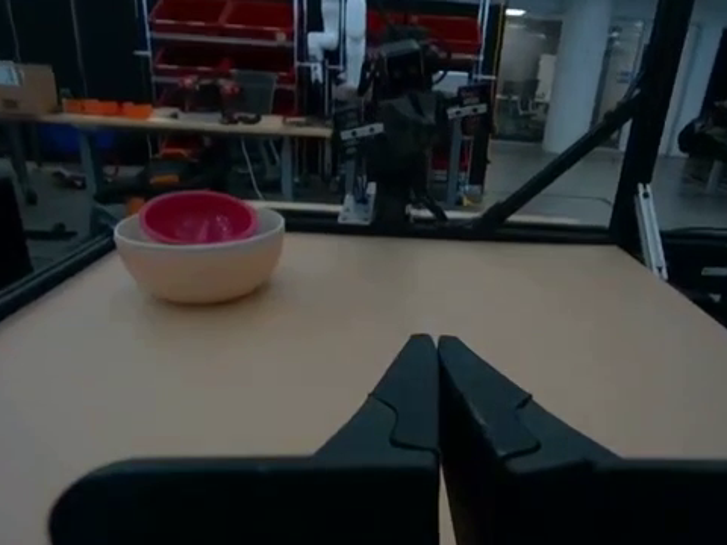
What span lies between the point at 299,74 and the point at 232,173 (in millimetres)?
814

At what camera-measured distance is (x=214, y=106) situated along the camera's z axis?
3.144 m

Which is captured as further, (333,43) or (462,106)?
(333,43)

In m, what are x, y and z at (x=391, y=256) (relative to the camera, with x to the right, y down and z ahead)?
(0.041, -0.022, 0.700)

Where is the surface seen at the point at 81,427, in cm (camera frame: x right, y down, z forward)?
(-19.5, 10.8, 35.2)

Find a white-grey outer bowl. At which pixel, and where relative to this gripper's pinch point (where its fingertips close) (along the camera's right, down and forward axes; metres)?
(200, 261), offset (-0.174, -0.031, 0.377)

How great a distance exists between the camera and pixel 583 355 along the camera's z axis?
0.454 metres

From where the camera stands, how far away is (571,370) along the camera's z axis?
0.430 metres

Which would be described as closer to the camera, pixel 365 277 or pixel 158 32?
pixel 365 277

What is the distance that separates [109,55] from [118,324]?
3836 millimetres

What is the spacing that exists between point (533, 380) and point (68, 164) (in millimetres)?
4289

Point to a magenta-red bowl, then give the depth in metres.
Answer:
(196, 217), 0.572 metres

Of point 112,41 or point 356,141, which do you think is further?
point 112,41

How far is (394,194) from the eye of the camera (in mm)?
749

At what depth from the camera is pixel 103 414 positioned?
0.366 m

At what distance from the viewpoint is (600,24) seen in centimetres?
432.8

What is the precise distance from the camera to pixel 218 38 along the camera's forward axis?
343.0 cm

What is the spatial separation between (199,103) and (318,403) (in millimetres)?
3117

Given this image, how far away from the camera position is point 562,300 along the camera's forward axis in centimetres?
57.2
